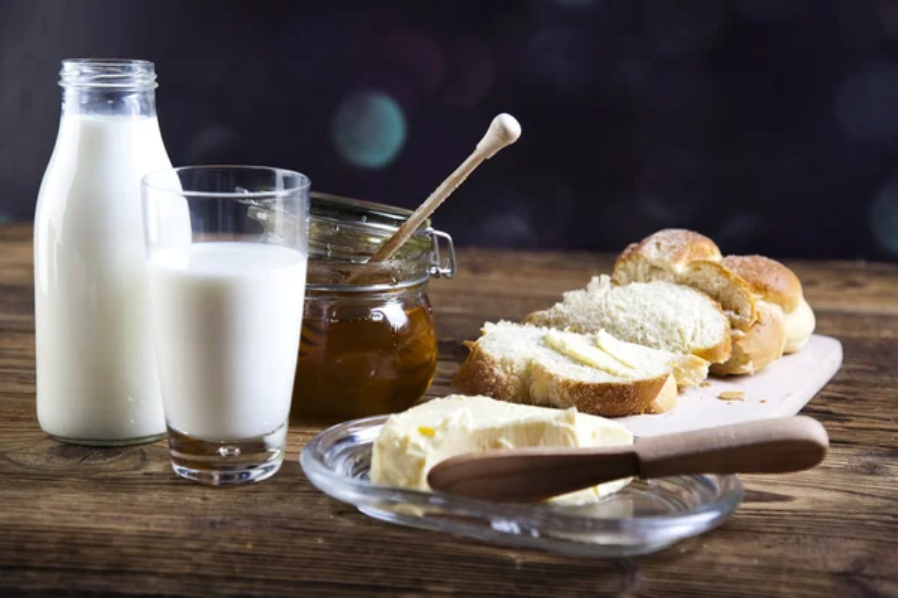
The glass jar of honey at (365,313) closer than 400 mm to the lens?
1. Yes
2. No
2.
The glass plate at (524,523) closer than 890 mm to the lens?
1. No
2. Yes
2.
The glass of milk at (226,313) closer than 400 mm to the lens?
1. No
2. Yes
1.
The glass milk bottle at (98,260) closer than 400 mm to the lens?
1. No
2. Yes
1.
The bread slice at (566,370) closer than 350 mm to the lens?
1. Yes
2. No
2.
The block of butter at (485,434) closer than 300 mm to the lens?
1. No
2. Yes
1.
